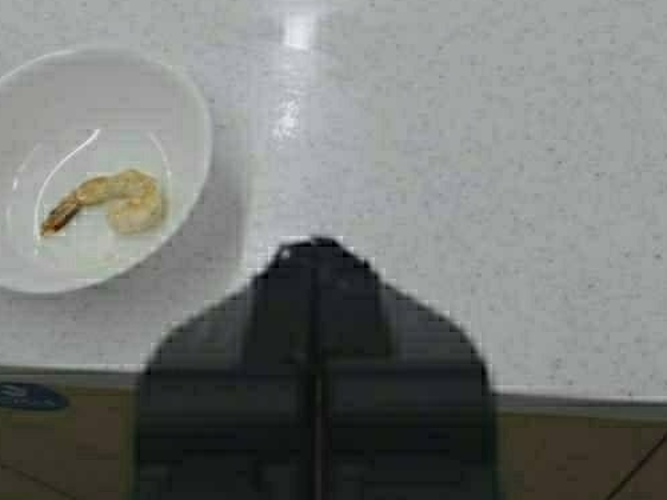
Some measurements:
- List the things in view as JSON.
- ["bowl", "shrimp", "speckled countertop", "black gripper", "blue oval label", "brown floor"]
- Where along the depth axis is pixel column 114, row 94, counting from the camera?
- 454 millimeters
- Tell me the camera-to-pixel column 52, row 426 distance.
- 653 millimeters
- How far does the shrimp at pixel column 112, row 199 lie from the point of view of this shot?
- 438 millimeters
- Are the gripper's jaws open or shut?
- The gripper's jaws are shut.
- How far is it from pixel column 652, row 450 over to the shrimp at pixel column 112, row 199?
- 366 millimeters
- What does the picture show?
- A black gripper is held over a speckled light countertop, with a white bowl holding a single shrimp to the left.
